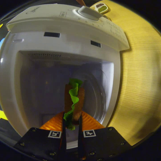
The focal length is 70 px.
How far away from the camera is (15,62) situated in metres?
0.06

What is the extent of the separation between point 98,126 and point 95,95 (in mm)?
119

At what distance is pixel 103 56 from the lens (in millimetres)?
115

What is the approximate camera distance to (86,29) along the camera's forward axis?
7.3 cm

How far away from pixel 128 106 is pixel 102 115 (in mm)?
79

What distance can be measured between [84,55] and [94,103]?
0.505 ft

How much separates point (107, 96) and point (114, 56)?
0.341 ft

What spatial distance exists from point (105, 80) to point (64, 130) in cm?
14.1

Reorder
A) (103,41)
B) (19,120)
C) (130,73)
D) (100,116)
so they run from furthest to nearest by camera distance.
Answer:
(100,116)
(130,73)
(103,41)
(19,120)

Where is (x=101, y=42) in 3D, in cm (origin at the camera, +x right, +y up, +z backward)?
(4.0, 7.6, -10.7)

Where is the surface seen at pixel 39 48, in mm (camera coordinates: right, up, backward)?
(-48, 45, -67)

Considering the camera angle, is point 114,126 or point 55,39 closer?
point 55,39

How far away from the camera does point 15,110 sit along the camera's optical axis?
59mm

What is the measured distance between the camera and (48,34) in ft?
0.22

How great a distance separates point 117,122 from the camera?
0.16 metres

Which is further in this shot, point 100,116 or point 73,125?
point 100,116

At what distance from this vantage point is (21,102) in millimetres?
76

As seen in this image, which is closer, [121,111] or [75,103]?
[75,103]

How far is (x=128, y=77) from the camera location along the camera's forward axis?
154 millimetres

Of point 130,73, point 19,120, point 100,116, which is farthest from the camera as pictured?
point 100,116

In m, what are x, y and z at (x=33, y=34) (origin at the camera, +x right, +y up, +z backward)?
(-0.057, 0.069, -0.057)

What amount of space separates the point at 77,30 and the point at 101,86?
0.480 ft

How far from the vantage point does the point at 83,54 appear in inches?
3.82
